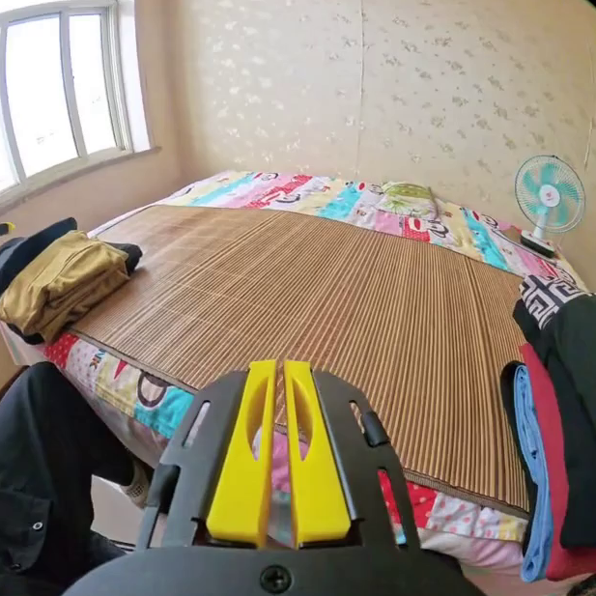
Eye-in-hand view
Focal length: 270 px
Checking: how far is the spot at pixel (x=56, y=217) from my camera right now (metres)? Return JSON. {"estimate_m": 1.204}
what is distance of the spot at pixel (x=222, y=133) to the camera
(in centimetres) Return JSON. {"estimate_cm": 185.4}
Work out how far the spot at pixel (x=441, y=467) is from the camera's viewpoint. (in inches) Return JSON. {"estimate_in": 11.2}
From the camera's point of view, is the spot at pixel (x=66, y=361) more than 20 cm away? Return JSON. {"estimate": true}
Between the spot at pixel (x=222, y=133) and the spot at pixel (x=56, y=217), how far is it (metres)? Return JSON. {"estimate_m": 1.271}
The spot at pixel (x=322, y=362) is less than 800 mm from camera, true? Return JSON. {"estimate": true}
